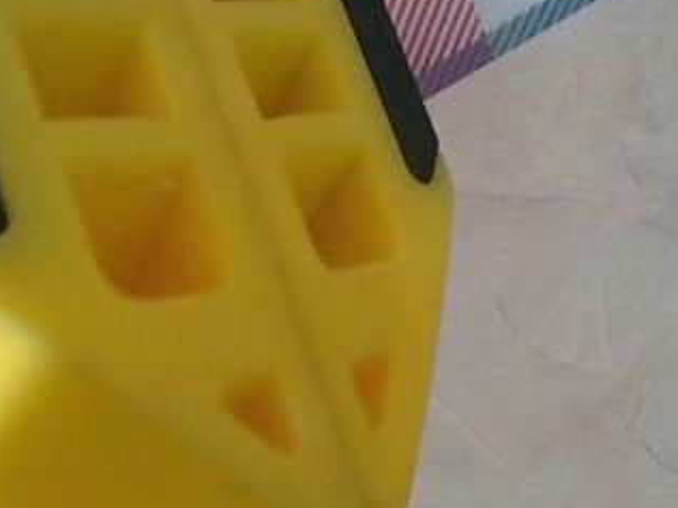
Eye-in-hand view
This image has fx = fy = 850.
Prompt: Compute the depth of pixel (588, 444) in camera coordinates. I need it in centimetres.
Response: ~36.3cm

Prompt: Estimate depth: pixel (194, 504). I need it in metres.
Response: ~0.057m

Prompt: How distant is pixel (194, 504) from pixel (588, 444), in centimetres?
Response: ~33.2cm

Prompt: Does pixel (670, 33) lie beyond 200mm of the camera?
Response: yes

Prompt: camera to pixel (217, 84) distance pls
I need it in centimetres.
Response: ~6.7cm

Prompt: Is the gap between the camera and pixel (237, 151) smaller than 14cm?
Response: yes

